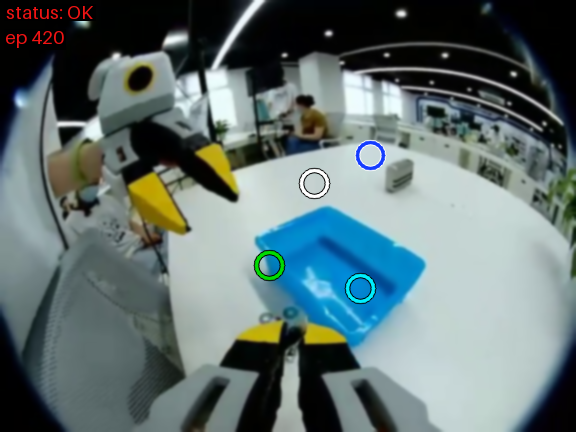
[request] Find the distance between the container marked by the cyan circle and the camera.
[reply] 0.207 metres
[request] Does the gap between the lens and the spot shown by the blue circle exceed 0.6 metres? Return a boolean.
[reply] true
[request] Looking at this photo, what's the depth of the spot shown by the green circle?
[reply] 0.239 metres
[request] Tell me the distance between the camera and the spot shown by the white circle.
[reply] 0.499 metres
